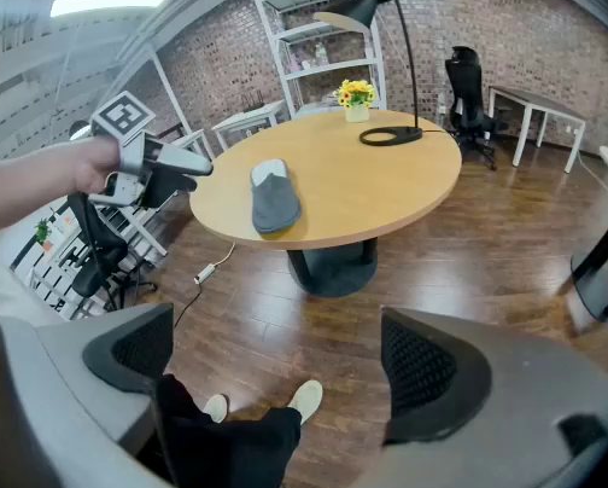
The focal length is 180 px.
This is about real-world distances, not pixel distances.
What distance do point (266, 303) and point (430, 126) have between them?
3.981ft

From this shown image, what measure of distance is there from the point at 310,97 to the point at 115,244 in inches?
110.51

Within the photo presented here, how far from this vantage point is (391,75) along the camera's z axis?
1.622m

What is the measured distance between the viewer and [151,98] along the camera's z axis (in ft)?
6.708

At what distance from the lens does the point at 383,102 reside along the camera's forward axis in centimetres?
148.4

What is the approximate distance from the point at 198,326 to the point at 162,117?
3.838 m

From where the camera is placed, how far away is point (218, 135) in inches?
72.95

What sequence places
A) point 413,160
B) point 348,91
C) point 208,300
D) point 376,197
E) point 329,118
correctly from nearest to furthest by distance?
point 376,197
point 413,160
point 348,91
point 329,118
point 208,300

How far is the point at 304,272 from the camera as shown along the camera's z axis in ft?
3.440

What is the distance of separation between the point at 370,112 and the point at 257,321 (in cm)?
130.3

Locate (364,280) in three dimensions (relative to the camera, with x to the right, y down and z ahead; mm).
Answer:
(358, 218, 1064)

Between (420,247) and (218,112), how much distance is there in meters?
3.283

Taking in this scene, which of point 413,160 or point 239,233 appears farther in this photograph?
point 413,160

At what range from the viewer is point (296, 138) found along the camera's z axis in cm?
72.3

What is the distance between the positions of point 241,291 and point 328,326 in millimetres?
603

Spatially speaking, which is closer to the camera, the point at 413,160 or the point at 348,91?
the point at 413,160

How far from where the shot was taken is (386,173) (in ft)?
1.353

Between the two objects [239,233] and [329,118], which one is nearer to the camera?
[239,233]

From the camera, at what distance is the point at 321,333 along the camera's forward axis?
3.041ft

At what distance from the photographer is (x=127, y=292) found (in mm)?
1298

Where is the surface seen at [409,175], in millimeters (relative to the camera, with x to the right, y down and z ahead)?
(254, -154, 389)

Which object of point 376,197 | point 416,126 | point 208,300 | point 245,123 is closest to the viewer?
point 376,197

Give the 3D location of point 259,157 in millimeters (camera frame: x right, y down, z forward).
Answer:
(-172, -346, 662)
